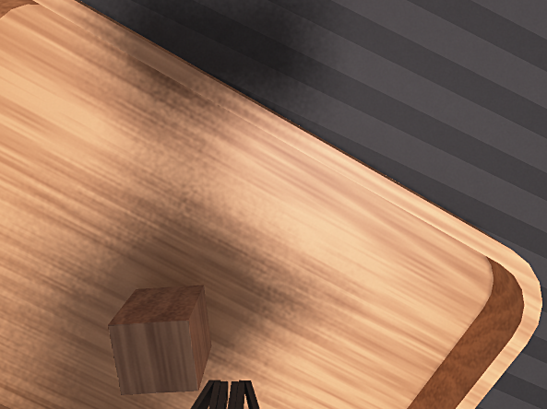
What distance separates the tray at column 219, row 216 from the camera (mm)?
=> 161 mm
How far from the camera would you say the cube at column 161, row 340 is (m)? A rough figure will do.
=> 0.14 m
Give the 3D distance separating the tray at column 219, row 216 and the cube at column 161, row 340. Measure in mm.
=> 50 mm
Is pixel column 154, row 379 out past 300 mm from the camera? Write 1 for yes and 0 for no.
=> 0
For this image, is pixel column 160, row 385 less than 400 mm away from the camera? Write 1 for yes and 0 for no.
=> 1
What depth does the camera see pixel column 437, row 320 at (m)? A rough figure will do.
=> 0.17 m
